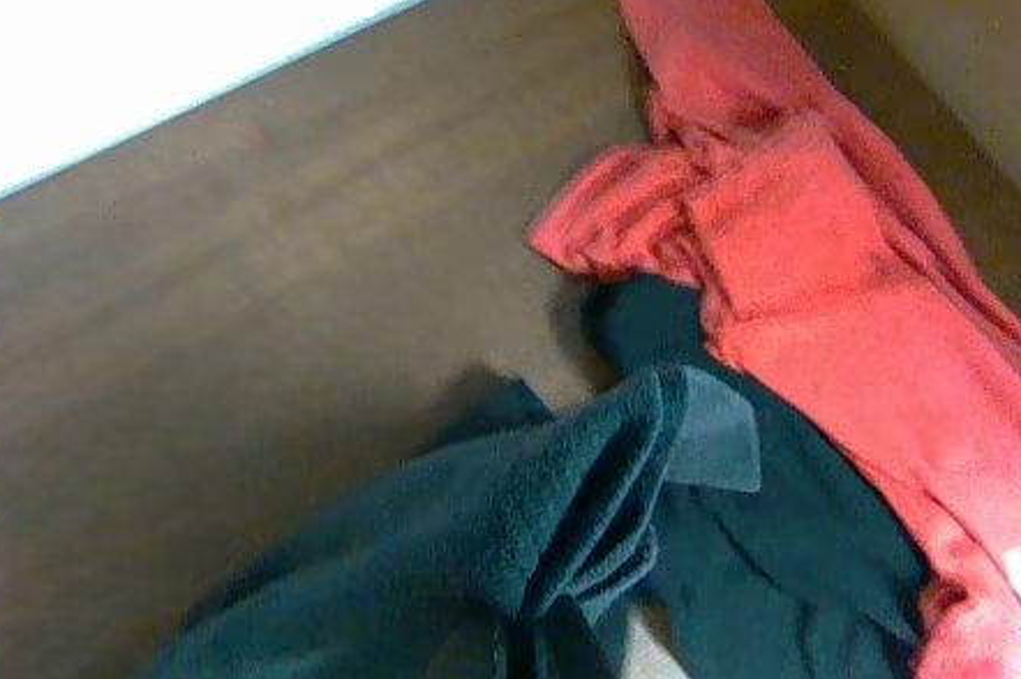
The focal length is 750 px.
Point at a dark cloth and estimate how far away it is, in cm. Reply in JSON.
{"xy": [786, 580], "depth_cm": 42.2}
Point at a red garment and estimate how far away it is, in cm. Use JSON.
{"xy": [770, 206], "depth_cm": 46.6}
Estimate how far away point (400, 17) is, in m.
0.53
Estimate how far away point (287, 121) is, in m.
0.50
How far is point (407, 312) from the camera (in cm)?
46.6
